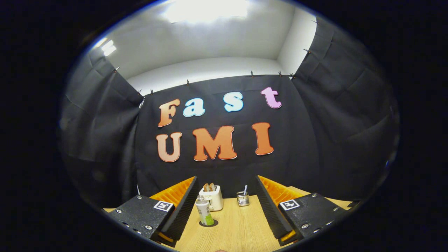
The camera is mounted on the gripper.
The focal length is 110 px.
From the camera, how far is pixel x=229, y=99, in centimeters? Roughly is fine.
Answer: 104
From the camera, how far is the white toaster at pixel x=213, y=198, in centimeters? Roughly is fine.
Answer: 50
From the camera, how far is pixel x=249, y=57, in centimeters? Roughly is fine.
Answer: 209
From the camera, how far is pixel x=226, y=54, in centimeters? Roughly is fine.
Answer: 200
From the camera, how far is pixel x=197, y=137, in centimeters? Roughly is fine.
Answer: 90
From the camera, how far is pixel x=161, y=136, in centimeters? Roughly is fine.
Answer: 94
